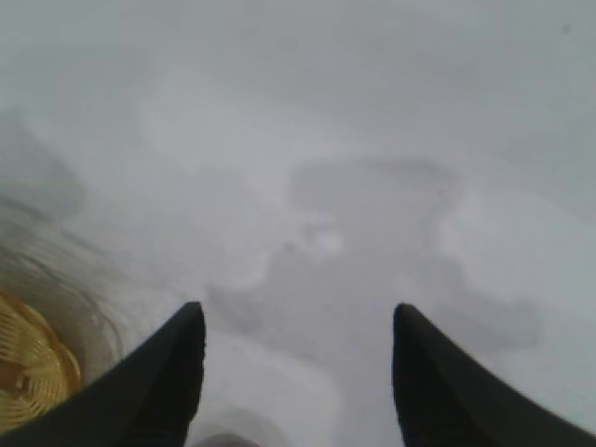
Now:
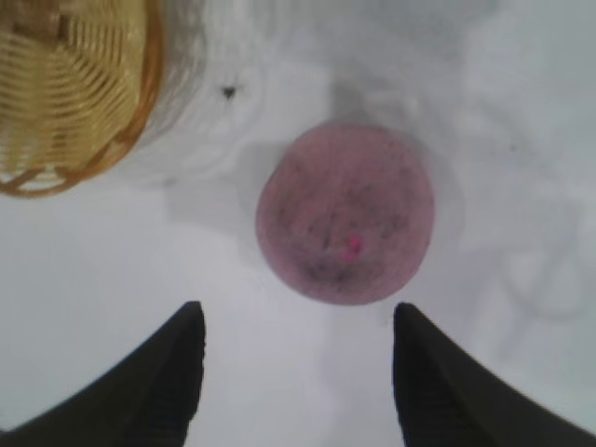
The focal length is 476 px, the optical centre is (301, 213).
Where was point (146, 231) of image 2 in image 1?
out of view
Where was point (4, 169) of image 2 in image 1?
out of view
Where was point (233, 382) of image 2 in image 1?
out of view
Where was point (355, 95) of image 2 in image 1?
[225, 418]
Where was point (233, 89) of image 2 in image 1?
hidden
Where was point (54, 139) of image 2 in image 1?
out of view
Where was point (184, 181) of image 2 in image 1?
out of view
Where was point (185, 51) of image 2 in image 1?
hidden
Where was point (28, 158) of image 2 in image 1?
out of view
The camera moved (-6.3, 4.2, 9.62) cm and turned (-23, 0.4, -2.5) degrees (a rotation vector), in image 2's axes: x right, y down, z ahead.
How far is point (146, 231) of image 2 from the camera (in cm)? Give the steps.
In image 1: out of view, so can't triangulate
Estimated depth ≈ 20.8 cm
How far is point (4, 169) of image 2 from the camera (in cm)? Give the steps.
In image 1: out of view, so can't triangulate
Estimated depth ≈ 18.1 cm
